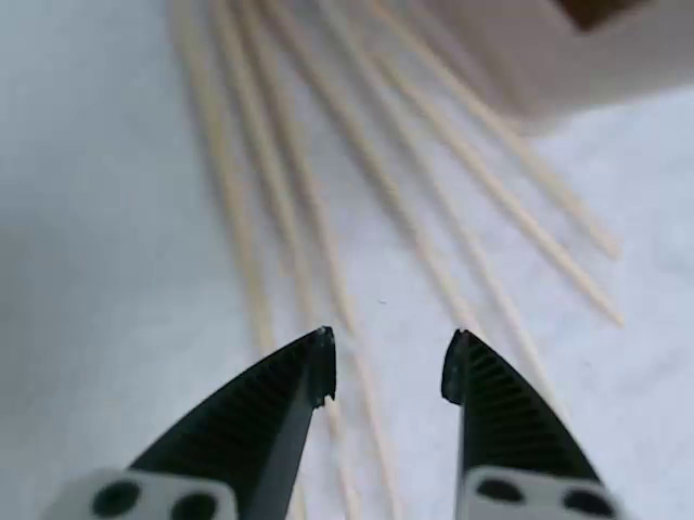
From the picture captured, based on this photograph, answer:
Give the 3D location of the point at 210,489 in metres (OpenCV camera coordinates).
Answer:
(-0.019, 0.035, 0.074)

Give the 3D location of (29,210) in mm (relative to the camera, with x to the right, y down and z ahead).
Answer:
(-102, -14, 163)

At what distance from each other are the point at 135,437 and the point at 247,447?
0.112m

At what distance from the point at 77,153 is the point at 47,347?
66 mm

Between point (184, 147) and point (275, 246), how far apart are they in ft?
0.155

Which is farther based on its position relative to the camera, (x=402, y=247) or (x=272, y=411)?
(x=402, y=247)

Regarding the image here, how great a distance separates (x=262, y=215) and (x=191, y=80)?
0.171ft

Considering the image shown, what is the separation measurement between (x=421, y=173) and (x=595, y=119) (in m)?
0.085

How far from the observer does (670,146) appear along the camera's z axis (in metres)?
0.225

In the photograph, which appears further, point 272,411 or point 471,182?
point 471,182

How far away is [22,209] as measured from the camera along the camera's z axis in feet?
0.531

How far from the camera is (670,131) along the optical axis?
0.224 metres

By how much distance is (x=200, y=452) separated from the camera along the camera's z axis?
8.5 centimetres

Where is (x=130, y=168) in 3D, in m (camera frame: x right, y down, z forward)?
(-0.072, -0.029, 0.170)

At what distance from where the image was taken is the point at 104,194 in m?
0.168

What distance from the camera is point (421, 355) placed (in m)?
0.207

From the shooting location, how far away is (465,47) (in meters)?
0.188

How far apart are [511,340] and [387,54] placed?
0.428 feet

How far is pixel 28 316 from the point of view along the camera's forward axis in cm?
16.5

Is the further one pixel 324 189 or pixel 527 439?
pixel 324 189

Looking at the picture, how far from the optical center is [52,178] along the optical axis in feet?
0.537
